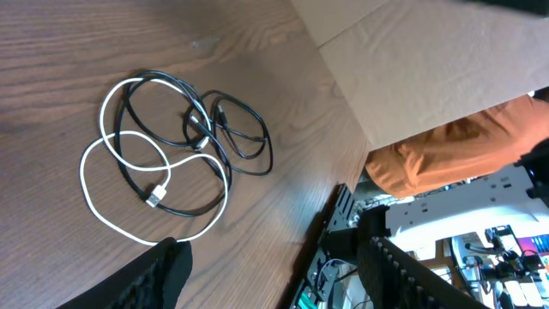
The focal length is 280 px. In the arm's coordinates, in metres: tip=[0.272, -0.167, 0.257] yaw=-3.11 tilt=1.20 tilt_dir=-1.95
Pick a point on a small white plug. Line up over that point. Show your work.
Small white plug: at (159, 192)
Spot straight below the gripper: (60, 298)
Gap right in the image ≈ 0.058 m
Gap up in the image ≈ 0.119 m
Image right, in the arm's axes = (cos(yaw), sin(yaw)) = (cos(-3.11), sin(-3.11)) = (-1.000, -0.032)
Image up, in the arm's axes = (-sin(yaw), cos(yaw)) = (0.032, -1.000)
Move = gap right × image right + gap up × image up = 0.058 × (-1.000, -0.032) + 0.119 × (0.032, -1.000) = (-0.054, -0.121) m
Target = tip + move = (0.272, -0.167) + (-0.054, -0.121) = (0.218, -0.288) m
Length of the move = √((-0.054)² + (-0.121)²) = 0.133 m
Lined up before moving (within 0.02 m)? 0.133 ≥ 0.02, so no
